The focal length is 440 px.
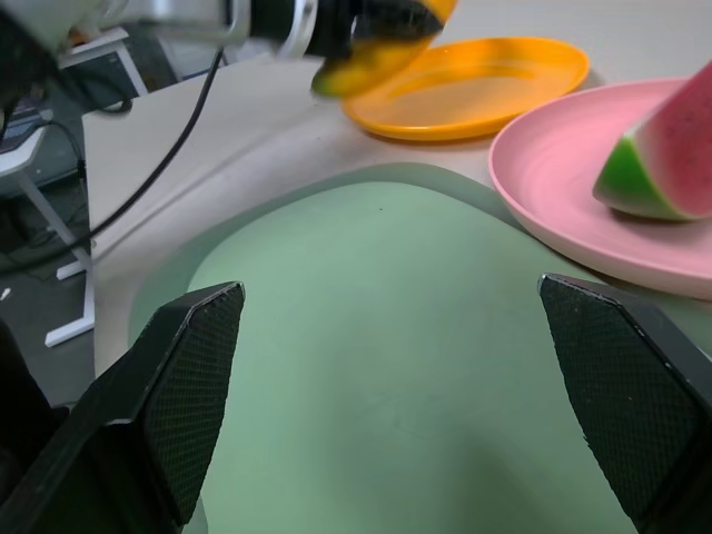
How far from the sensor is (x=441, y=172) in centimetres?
28.1

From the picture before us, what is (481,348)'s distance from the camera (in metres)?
0.174

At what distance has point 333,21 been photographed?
0.266 metres

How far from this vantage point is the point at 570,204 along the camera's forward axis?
8.72 inches

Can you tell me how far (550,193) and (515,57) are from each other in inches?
8.36

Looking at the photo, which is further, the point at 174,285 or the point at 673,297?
the point at 174,285

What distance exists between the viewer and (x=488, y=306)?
18.9 centimetres

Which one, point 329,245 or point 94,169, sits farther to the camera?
point 94,169

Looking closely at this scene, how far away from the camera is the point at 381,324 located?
0.196 m

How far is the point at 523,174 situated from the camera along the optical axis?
0.248m

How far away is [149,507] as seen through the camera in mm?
63

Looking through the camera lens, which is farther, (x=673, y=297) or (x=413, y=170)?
(x=413, y=170)

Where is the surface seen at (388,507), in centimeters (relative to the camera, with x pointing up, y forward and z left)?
(-7.5, 13.6, -1.2)

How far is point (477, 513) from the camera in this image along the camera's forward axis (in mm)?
127

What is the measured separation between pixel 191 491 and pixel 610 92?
0.322 m

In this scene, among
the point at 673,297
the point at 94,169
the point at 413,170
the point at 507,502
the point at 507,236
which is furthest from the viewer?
the point at 94,169

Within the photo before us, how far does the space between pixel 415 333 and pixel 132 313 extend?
0.524ft

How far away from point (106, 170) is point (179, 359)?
1.491 feet

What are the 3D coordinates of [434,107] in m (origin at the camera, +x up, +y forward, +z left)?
(0.133, 0.366, -0.070)

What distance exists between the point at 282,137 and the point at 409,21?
16.1 centimetres

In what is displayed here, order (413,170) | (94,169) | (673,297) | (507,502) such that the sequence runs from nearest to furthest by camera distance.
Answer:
(507,502), (673,297), (413,170), (94,169)

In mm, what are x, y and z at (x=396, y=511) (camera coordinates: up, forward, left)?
(-76, 134, -14)

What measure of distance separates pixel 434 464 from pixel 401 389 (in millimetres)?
32
